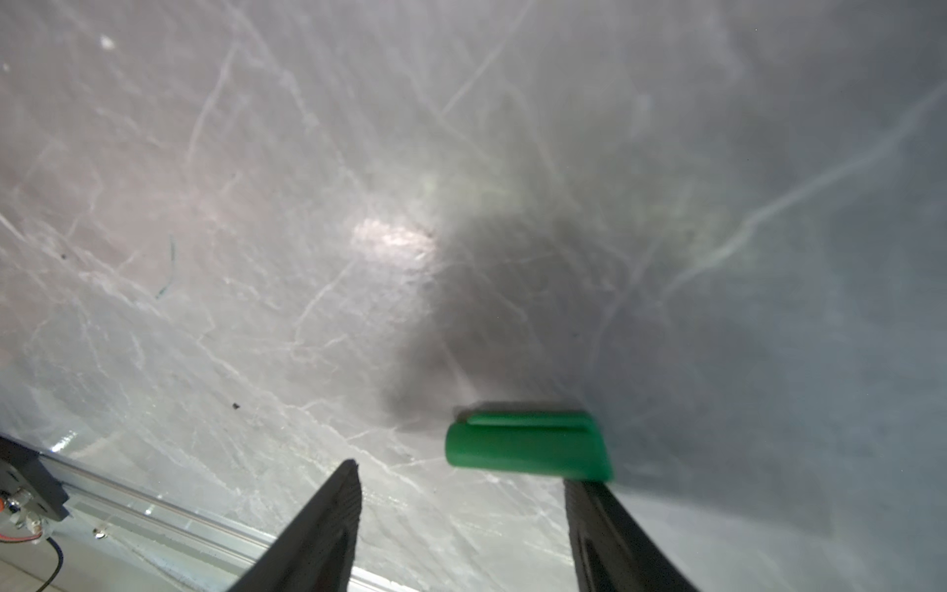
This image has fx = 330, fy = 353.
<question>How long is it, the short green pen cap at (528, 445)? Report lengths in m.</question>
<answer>0.042 metres</answer>
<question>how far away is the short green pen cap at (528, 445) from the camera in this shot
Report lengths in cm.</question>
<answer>8.7 centimetres</answer>
